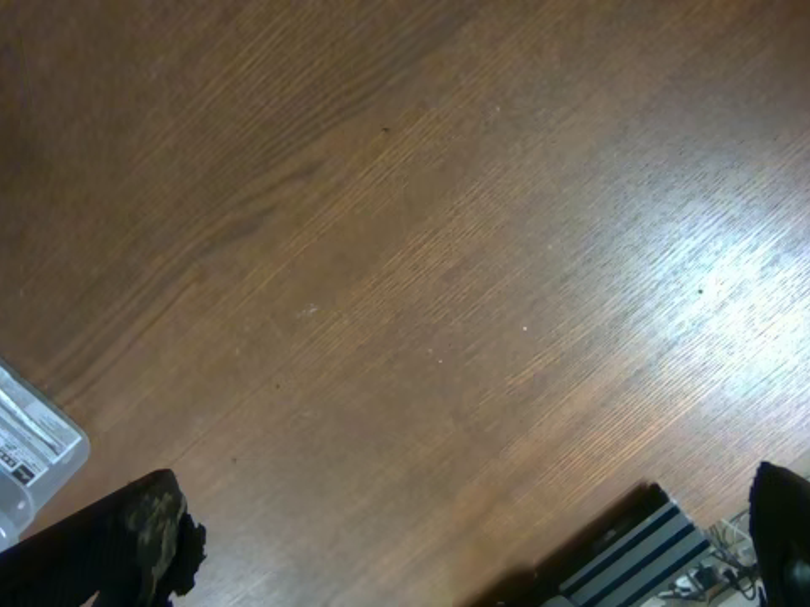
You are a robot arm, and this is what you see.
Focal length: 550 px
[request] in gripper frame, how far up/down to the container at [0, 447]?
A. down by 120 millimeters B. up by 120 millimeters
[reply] A.
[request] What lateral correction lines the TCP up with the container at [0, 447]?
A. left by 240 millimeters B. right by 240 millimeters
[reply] A.
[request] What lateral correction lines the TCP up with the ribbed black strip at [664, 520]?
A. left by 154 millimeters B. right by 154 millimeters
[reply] B.
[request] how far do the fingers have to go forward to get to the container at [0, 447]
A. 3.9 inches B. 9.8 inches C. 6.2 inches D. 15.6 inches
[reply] C.
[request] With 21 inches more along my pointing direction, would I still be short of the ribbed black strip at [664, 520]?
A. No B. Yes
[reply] A.
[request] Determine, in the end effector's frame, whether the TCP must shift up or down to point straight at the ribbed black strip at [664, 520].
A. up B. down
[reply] B.
